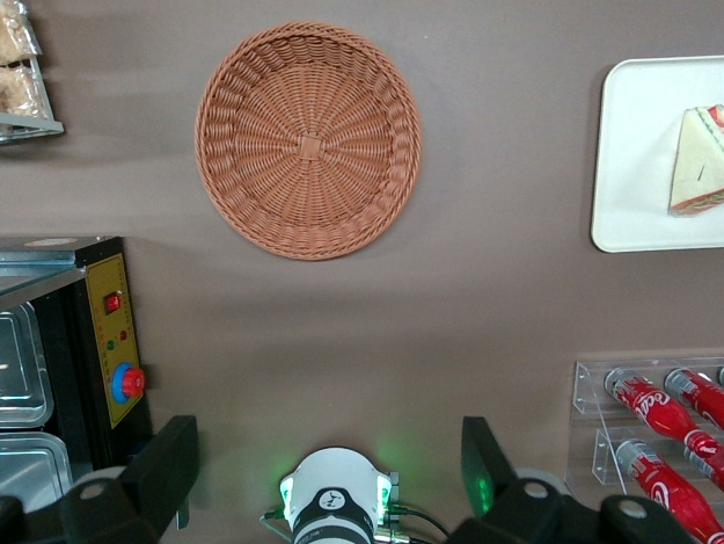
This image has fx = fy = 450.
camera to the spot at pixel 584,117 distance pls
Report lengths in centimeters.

approx. 62.9 cm

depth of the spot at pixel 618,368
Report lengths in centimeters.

approx. 71.8 cm

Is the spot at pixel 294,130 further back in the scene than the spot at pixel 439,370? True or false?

false

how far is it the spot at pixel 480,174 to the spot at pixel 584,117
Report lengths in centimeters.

approx. 16.3 cm

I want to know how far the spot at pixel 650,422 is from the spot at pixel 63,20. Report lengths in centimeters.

approx. 96.4 cm

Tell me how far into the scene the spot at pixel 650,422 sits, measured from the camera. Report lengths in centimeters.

approx. 62.0 cm

